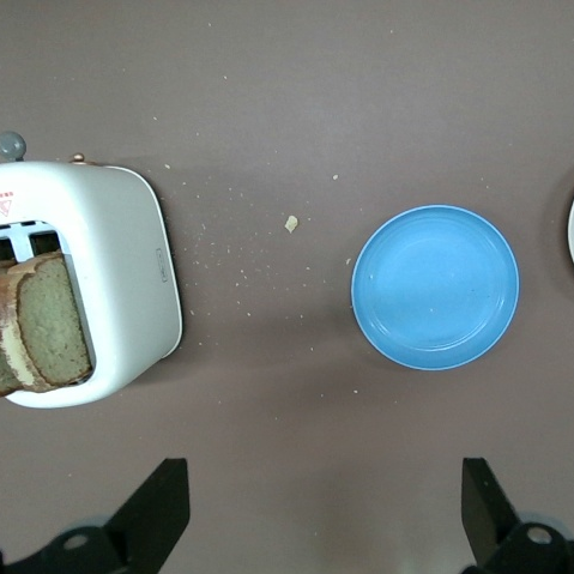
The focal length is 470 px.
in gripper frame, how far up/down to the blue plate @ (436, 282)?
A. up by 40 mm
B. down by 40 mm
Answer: A
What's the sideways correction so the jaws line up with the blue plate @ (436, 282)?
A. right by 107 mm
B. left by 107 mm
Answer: A
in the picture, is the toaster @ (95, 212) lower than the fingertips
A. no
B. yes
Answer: A
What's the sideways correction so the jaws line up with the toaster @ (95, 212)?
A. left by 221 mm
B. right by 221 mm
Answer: A
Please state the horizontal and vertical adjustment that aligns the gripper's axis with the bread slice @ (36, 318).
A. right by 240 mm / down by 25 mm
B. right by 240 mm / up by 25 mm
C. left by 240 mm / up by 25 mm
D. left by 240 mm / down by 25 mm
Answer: C
